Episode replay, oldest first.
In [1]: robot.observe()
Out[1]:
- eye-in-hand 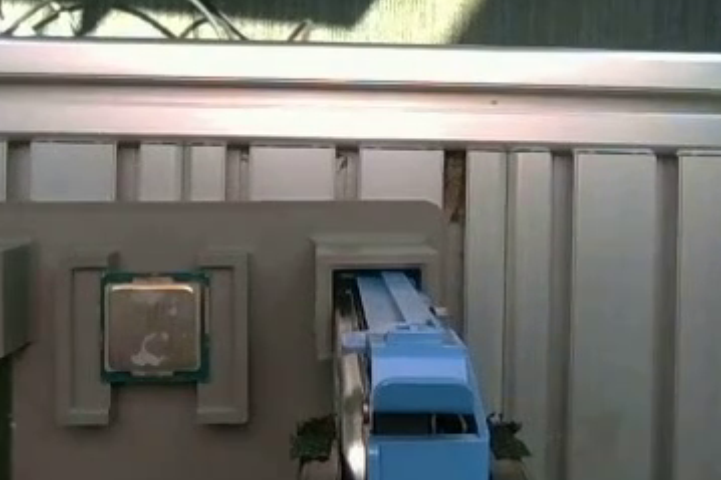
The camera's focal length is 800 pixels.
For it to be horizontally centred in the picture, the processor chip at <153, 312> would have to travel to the right.
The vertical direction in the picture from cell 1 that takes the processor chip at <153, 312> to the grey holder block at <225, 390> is down.
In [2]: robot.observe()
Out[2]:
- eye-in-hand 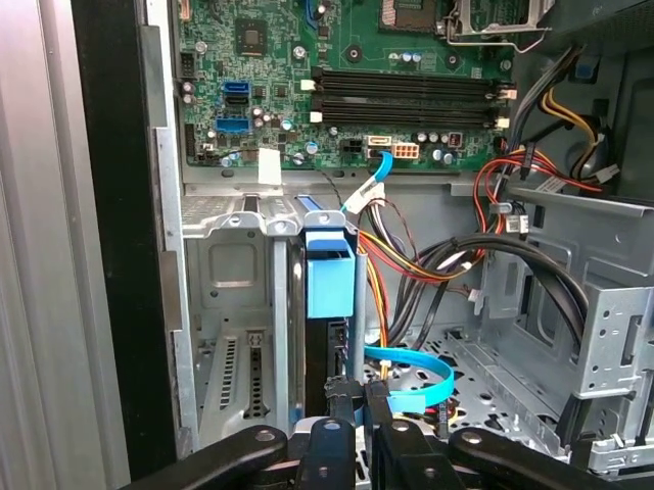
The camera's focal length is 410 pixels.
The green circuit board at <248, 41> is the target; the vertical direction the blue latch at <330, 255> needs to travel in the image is up.
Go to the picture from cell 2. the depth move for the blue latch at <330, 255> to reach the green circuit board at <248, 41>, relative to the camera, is farther
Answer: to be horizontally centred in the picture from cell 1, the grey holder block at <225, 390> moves right.
